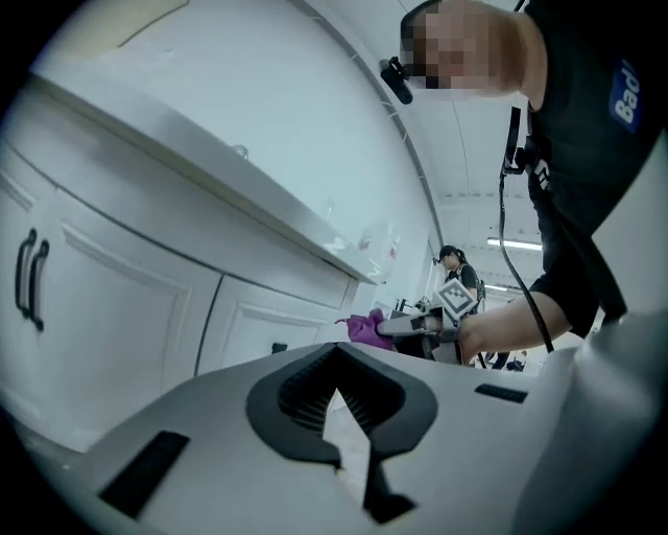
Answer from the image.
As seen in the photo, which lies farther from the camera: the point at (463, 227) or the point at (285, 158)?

the point at (463, 227)

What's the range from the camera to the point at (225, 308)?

0.21 m

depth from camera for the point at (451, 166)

1.77 m

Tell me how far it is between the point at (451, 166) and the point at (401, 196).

1.17 m

